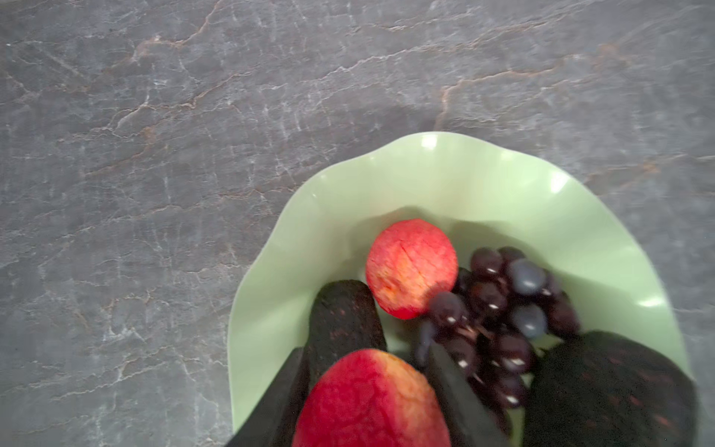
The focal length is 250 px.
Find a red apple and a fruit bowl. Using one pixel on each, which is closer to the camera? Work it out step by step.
Red apple: at (371, 402), depth: about 6.7 cm
Fruit bowl: at (445, 155), depth: about 14.8 cm
Comparison: 6.7 < 14.8
Closer: red apple
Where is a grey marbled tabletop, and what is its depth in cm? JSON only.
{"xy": [155, 155], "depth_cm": 22.7}
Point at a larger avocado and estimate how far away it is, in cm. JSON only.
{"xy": [607, 390], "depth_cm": 10.1}
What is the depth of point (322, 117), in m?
0.221
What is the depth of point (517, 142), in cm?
20.6
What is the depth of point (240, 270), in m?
0.204
